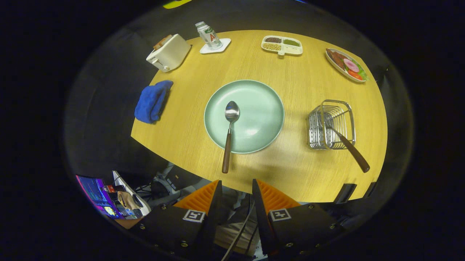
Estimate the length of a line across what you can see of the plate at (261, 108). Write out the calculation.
Actual size ≈ 20.5 cm
Edges: (203, 116), (284, 116)
Apparent size = 284 - 203 = 81 px
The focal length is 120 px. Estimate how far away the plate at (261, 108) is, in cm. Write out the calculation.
Distance = focal length × actual size / apparent size = 120 × 20.5 / 81 = 30.4 cm
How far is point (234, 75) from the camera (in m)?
0.343
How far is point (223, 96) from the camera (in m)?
0.323
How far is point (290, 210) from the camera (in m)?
0.065
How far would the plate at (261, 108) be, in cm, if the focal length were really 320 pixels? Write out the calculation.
Distance = focal length × actual size / apparent size = 320 × 20.5 / 81 = 81.0 cm
